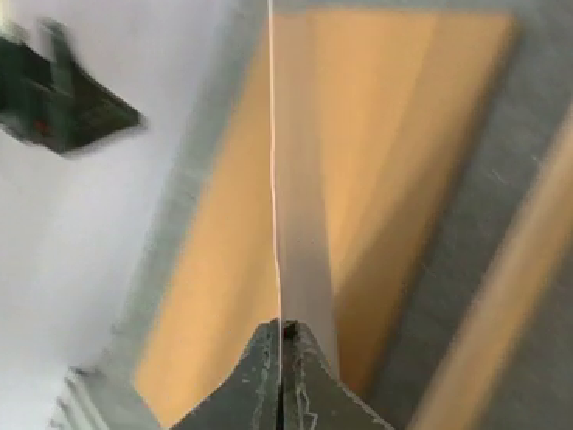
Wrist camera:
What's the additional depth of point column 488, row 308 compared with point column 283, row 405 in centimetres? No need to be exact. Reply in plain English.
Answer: By about 26 centimeters.
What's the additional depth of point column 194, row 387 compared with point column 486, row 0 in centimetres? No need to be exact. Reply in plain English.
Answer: By about 14 centimeters.
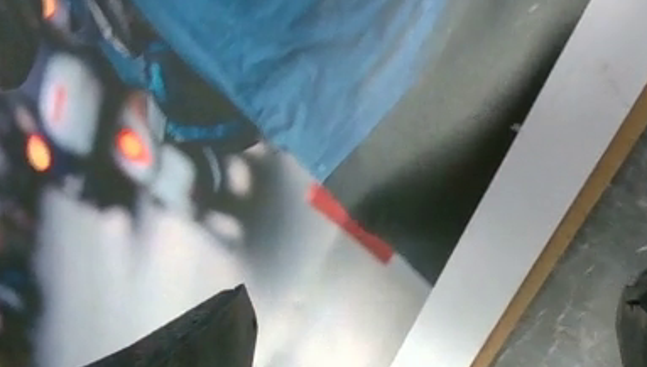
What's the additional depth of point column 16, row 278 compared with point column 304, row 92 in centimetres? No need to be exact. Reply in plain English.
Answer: By about 7 centimeters.
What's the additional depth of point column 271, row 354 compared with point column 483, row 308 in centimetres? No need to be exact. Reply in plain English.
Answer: By about 4 centimeters.
